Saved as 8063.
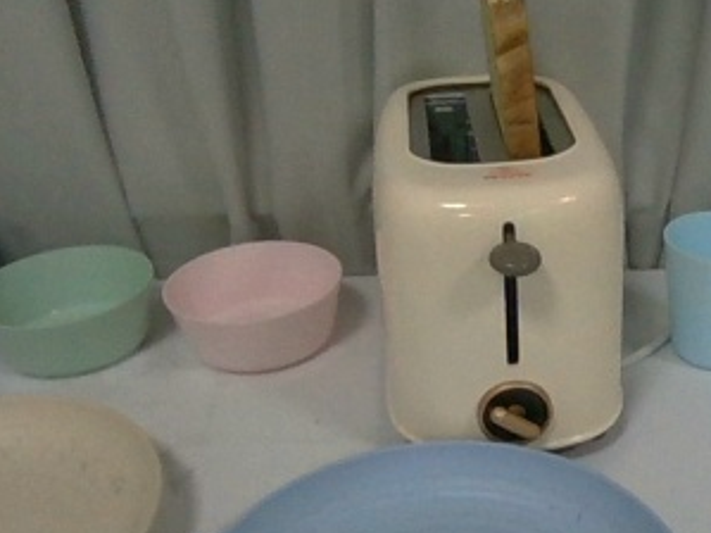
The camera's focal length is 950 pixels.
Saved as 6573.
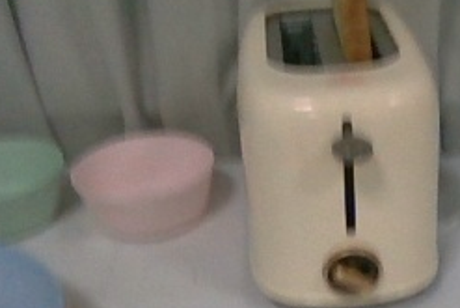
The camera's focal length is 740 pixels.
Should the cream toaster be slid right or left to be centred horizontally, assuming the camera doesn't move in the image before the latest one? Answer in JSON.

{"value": "left"}

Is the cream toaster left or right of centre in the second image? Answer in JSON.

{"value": "right"}

